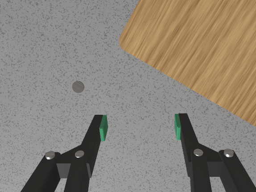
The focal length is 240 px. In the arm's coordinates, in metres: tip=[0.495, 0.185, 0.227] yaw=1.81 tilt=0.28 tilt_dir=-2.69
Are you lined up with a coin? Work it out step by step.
Coin: pixel (78, 86)
Spot straight below the gripper: (153, 73)
Error right in the image ≈ -0.121 m
Error up in the image ≈ -0.020 m
Image right, in the arm's axes = (cos(yaw), sin(yaw)) = (cos(1.81), sin(1.81)) = (-0.237, 0.972)
Image up, in the arm's axes = (-sin(yaw), cos(yaw)) = (-0.972, -0.237)
Move = error right · image right + error up · image up = -0.121 · (-0.237, 0.972) + (-0.020) · (-0.972, -0.237) = (0.048, -0.113) m
Target = tip + move = (0.495, 0.185) + (0.048, -0.113) = (0.543, 0.072) m
Distance to move = √(0.048² + (-0.113)²) = 0.123 m
Lined up (within 0.02 m)? 0.123 ≥ 0.02, so no
